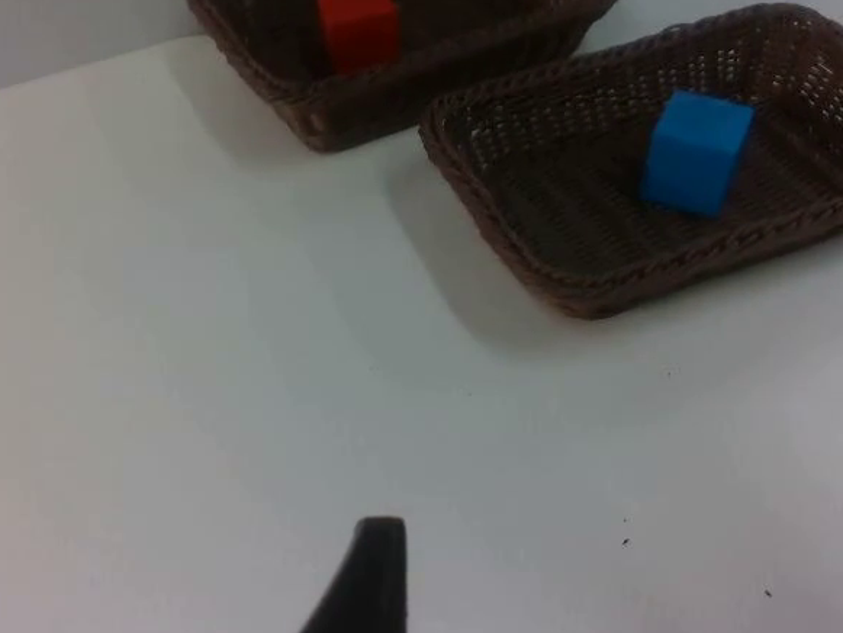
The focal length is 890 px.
left or right: which way does the red cube @ <360, 26> go to reach the blue cube @ <702, 131>?
Answer:
Right.
Which vertical direction in the image is the red cube @ <360, 26> from the blue cube @ <702, 131>? Answer up or down.
Answer:
Up.
I need to know whether the blue cube @ <702, 131> is too wide for fingers that open to 2.3 centimetres. Is it?
Answer:
Yep.
